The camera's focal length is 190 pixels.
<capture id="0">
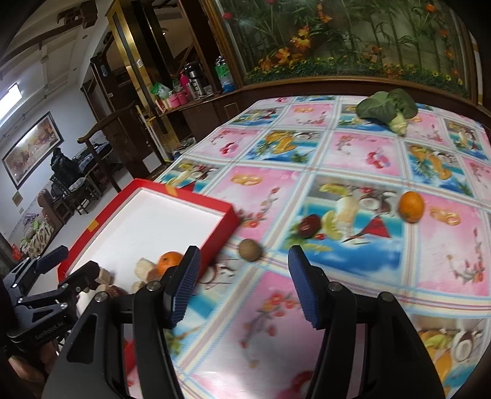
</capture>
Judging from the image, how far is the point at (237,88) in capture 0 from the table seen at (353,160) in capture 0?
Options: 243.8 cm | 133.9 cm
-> 133.9 cm
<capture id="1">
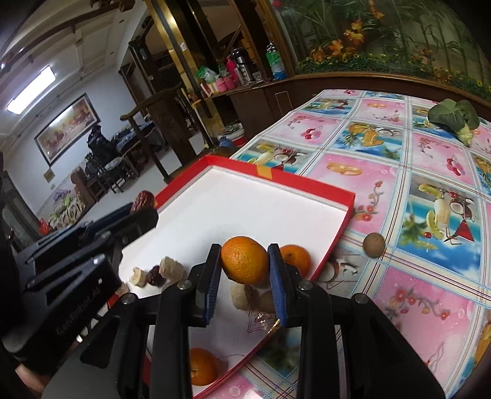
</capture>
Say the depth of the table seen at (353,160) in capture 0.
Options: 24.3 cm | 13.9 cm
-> 24.3 cm
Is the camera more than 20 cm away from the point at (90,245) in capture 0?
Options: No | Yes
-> Yes
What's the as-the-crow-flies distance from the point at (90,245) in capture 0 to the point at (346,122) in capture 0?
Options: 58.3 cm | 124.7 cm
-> 58.3 cm
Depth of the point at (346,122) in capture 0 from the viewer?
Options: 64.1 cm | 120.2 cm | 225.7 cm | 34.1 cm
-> 34.1 cm
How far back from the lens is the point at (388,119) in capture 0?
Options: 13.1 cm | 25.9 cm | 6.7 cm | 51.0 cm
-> 25.9 cm
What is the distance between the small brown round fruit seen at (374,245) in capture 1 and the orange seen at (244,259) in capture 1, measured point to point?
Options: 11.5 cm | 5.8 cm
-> 11.5 cm
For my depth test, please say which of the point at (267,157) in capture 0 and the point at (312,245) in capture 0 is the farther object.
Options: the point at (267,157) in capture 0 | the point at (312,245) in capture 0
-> the point at (267,157) in capture 0
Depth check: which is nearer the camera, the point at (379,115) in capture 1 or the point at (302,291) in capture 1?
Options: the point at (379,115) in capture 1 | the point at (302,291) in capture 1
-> the point at (302,291) in capture 1
